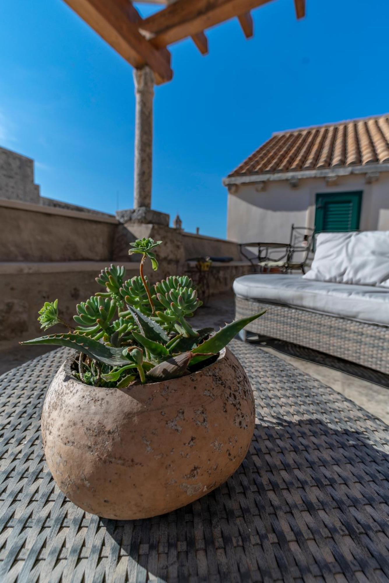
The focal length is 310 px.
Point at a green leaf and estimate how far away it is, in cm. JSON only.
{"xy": [84, 347], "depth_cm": 29.5}
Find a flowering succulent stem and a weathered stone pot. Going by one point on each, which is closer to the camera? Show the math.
Flowering succulent stem: pixel (146, 282), depth ~ 37.8 cm
Weathered stone pot: pixel (147, 438), depth ~ 26.3 cm
Compare the depths: 26.3 < 37.8
Closer to the camera: weathered stone pot
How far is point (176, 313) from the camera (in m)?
0.33
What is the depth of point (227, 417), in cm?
29.5
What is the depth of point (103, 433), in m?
0.27
